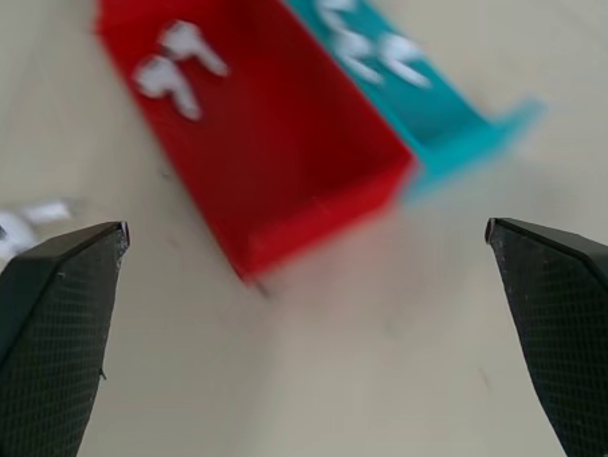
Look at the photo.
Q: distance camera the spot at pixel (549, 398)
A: approximately 8.4 cm
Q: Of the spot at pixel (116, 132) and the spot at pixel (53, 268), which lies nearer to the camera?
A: the spot at pixel (53, 268)
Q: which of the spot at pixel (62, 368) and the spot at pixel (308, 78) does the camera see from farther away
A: the spot at pixel (308, 78)
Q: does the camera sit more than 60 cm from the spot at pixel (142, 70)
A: no
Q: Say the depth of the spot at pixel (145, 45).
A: approximately 26.9 cm
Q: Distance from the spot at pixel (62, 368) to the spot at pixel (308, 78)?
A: approximately 21.8 cm
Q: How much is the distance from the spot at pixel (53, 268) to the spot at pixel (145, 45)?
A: approximately 22.6 cm
